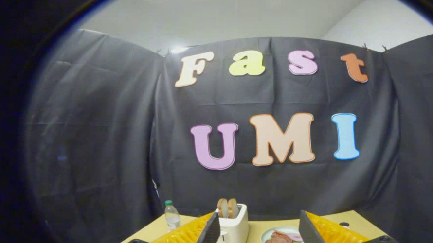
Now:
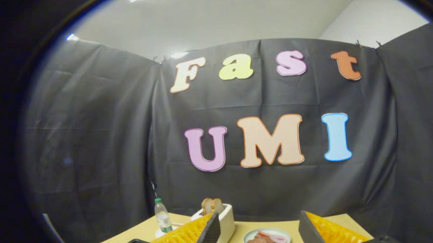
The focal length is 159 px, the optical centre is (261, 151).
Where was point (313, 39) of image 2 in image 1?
[322, 40]
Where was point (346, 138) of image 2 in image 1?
[354, 137]
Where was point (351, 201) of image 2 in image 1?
[358, 198]
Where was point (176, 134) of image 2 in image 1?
[181, 130]
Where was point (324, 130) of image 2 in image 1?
[334, 129]
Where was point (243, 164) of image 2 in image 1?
[255, 162]
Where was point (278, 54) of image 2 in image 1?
[289, 52]
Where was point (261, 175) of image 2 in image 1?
[271, 173]
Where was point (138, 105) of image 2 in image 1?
[140, 99]
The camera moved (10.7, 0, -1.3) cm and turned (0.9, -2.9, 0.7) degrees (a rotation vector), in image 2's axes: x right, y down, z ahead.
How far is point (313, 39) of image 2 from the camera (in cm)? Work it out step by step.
In image 1: (322, 40)
Lens distortion: too large to triangulate
Estimated depth ≈ 81.8 cm
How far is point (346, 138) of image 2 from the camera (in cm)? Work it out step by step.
In image 1: (354, 137)
Lens distortion: too large to triangulate
Estimated depth ≈ 80.2 cm
